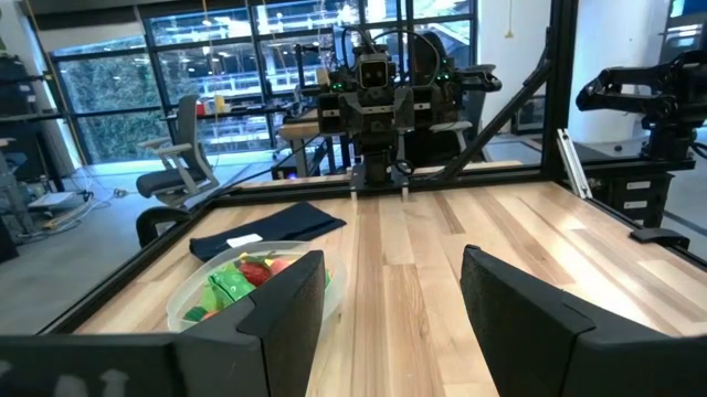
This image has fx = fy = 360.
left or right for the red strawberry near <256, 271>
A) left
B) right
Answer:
A) left
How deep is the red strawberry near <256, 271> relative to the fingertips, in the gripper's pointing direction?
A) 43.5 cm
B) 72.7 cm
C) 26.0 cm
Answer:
C) 26.0 cm
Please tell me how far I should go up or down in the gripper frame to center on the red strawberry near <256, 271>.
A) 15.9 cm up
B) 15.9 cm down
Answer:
B) 15.9 cm down
